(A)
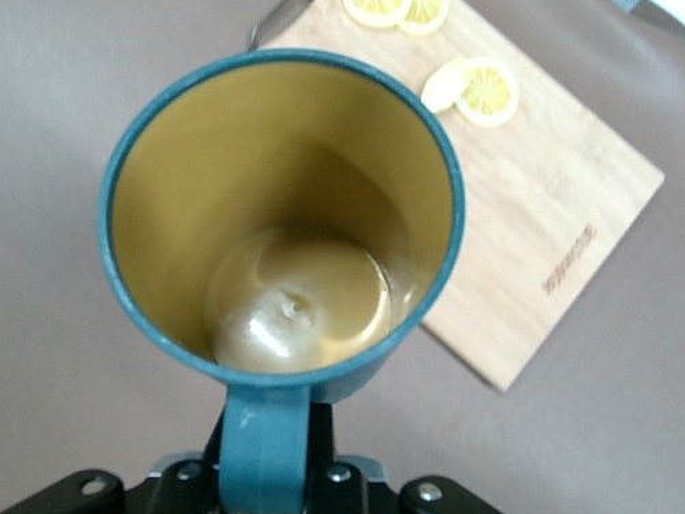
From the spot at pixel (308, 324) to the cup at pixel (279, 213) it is 42 millimetres.
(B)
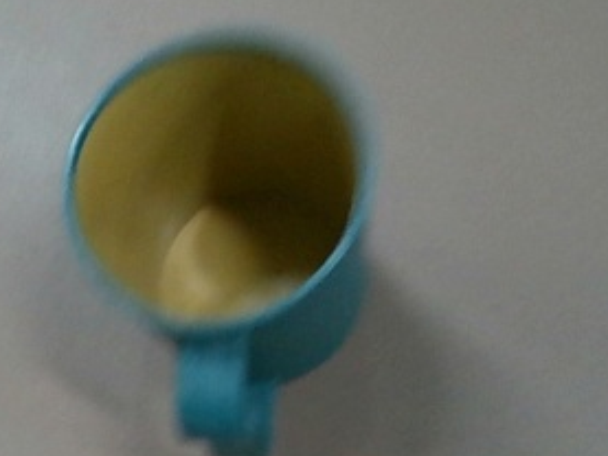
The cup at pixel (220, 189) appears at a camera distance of 317 millimetres.
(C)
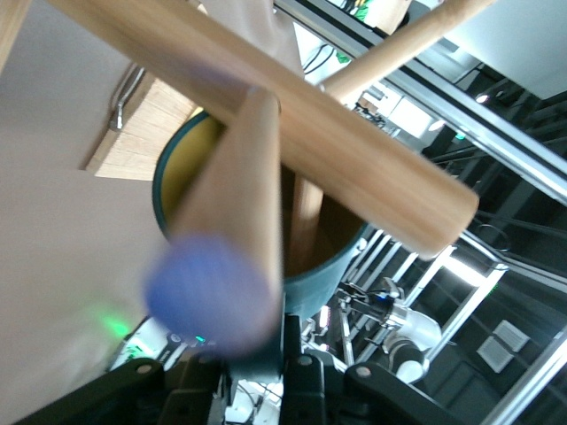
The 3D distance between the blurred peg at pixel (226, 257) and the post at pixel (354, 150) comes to 46 millimetres.
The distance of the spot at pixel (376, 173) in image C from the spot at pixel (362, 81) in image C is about 64 millimetres.
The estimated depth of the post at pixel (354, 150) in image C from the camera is 95 millimetres.
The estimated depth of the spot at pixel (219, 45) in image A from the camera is 442 millimetres.
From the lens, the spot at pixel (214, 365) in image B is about 214 millimetres away.
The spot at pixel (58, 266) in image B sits 321 millimetres from the camera.
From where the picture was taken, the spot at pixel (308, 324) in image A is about 196 millimetres away.
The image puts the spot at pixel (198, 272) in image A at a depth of 180 millimetres.
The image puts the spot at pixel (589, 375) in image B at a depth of 293 millimetres.
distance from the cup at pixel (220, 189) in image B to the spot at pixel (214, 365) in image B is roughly 114 millimetres
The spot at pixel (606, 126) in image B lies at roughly 325 millimetres from the camera.
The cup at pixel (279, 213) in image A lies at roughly 195 millimetres from the camera.
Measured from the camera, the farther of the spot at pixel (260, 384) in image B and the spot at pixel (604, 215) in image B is the spot at pixel (604, 215) in image B.
